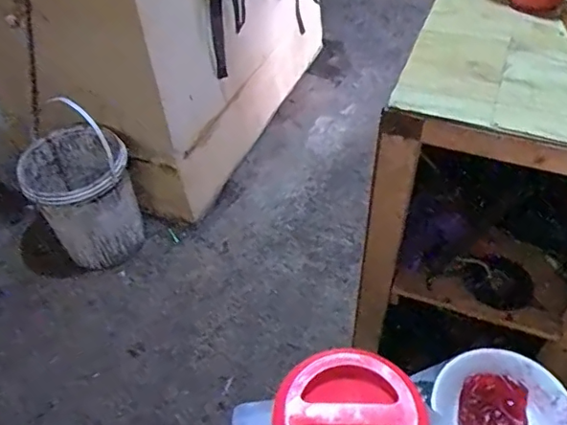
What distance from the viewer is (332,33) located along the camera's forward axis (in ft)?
8.497

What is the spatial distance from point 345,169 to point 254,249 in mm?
446

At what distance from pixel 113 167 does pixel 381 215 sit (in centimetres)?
103.6

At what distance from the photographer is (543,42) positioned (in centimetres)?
68.4

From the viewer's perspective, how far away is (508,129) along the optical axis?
1.917 ft

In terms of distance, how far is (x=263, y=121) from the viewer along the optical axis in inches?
85.25

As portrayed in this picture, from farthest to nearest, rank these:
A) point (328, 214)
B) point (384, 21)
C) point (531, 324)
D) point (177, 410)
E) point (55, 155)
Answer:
point (384, 21) > point (328, 214) > point (55, 155) > point (177, 410) > point (531, 324)

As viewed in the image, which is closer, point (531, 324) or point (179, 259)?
point (531, 324)

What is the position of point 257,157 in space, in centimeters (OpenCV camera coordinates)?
(-9.9, -20.6, 206.3)

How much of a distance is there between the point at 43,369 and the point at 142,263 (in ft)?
1.449

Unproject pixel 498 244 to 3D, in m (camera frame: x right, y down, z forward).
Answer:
(0.317, 0.047, 0.819)

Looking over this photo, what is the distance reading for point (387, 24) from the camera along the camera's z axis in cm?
276.1

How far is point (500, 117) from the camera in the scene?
597mm

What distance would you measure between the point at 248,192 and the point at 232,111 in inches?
11.56

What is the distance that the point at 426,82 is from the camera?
0.635m

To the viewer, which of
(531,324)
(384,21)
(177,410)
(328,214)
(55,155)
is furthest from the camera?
(384,21)

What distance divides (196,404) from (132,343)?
34.2 centimetres

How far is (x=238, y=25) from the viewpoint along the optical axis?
1.667 m

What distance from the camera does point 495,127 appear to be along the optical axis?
0.586 metres

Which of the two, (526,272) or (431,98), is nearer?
(431,98)

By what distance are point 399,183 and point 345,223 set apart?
1.178 m

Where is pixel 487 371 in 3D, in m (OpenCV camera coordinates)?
(0.248, 0.195, 0.677)
